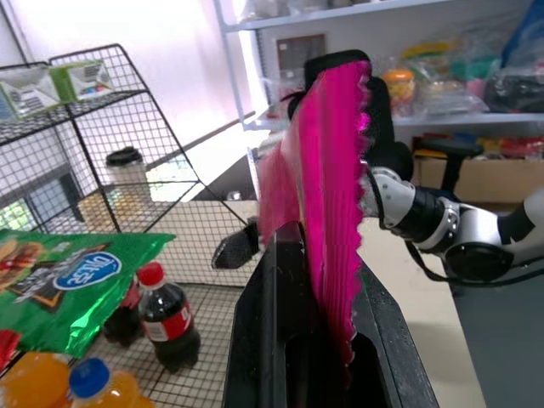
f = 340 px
depth from camera for the red cap at pixel (150, 274)
(in centimetres) Leave out the unit.

38.7

Judging by depth only, is the point at (361, 95) nearer to the viewer than the point at (116, 304)?

Yes

depth from camera for the point at (382, 295)
(in centimetres) Leave out the unit.

6.9

Along the viewing direction, how far away is the point at (32, 245)? (in centimetres) Leave out the unit.

34.3

What depth does the camera see the point at (49, 266) at? (in centimetres) Leave out the unit.

30.9

The point at (116, 304) is how far from the red cap at pixel (150, 274)? (in centimetres) Leave out the unit.

13.3

Given the point at (42, 325) and the point at (405, 357), return the one farther from the camera.

point at (42, 325)

